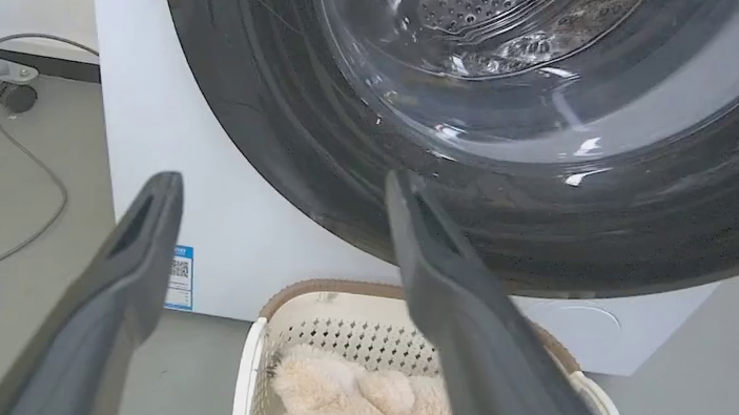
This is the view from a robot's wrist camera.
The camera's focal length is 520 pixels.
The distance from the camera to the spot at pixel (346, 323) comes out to 54.4 cm.
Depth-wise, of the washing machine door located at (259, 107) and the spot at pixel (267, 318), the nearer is the washing machine door located at (259, 107).
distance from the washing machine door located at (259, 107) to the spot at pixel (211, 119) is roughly 6.3 cm
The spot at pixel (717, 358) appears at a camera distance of 78.8 cm.
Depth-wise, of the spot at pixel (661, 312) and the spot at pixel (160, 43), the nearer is the spot at pixel (160, 43).
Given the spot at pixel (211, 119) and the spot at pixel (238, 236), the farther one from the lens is the spot at pixel (238, 236).
